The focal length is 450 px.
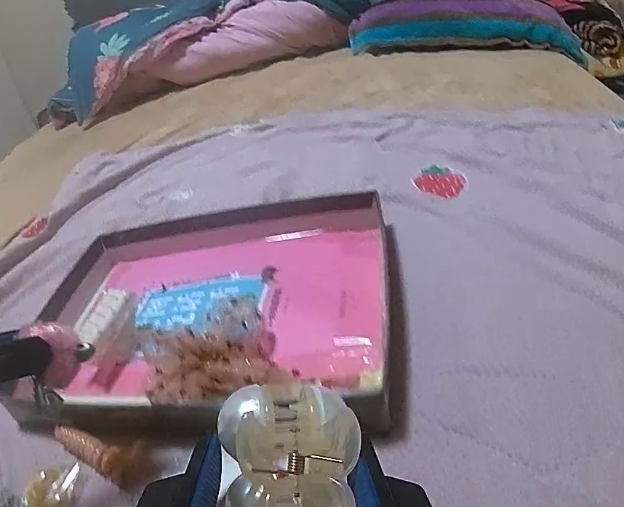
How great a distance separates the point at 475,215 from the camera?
0.400 m

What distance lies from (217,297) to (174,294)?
4.8 cm

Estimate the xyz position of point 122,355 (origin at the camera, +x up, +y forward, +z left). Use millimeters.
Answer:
(-79, 334, 155)

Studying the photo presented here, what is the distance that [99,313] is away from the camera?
13.15 inches

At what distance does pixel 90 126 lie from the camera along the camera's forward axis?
1300 millimetres

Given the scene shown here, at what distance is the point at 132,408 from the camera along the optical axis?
249 mm

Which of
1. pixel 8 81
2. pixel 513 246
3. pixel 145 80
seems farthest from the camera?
pixel 8 81

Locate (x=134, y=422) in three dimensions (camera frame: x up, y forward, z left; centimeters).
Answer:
(-10.7, 25.8, 11.5)

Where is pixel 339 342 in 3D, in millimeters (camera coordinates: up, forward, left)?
(-62, 309, -19)

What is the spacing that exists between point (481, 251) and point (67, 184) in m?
0.696

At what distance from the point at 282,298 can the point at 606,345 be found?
9.80 inches

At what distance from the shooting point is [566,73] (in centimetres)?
80.5

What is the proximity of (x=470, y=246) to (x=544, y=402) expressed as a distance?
163 mm

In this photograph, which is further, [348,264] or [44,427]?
[348,264]

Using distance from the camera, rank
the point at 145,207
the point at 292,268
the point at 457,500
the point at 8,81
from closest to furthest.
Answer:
1. the point at 457,500
2. the point at 292,268
3. the point at 145,207
4. the point at 8,81

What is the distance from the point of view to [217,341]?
0.298m

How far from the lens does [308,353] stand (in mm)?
305

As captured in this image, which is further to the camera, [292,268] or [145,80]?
[145,80]

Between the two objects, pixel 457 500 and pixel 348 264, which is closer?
pixel 457 500

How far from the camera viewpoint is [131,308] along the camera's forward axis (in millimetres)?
348

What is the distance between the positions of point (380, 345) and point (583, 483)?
16.3 centimetres

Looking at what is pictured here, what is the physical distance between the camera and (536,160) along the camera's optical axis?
473 millimetres

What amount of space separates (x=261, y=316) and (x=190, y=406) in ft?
0.320
